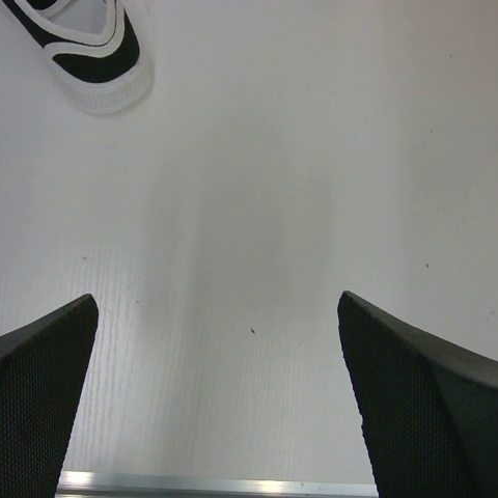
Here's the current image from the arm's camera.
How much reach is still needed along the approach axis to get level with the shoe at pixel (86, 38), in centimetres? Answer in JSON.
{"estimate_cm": 22}
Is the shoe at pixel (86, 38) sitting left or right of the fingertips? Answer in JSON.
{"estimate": "left"}
